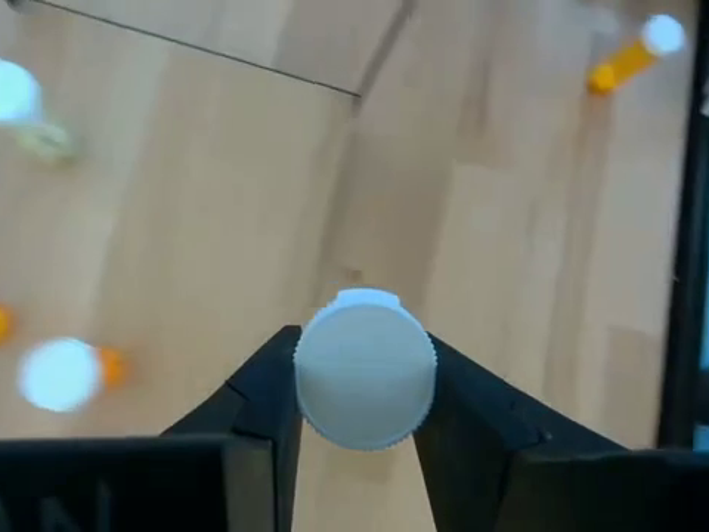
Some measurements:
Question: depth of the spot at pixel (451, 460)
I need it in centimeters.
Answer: Approximately 7.7 centimeters

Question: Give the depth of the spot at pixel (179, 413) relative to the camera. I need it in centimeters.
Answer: Approximately 24.1 centimeters

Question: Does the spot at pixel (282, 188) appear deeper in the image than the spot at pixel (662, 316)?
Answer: No

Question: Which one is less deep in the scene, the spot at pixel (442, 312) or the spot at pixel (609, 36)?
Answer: The spot at pixel (442, 312)

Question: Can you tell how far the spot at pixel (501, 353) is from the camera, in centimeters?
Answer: Approximately 33.9 centimeters

